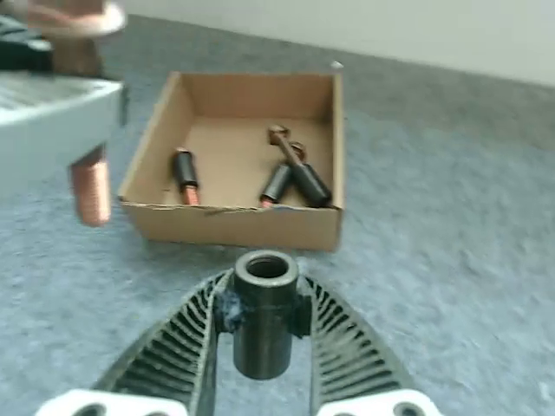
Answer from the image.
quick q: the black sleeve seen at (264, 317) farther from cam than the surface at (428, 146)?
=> No.
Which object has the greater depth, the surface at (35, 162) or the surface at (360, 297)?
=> The surface at (360, 297).
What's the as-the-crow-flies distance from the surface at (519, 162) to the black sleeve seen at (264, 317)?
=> 31.7 cm.
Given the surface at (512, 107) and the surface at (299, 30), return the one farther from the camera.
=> The surface at (299, 30).
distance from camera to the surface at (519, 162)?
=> 33.6 cm.
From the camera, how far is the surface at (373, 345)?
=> 8.8 cm.
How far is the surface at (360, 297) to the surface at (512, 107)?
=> 26.0 cm.
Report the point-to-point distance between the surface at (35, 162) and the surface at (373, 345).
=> 7.7 cm.
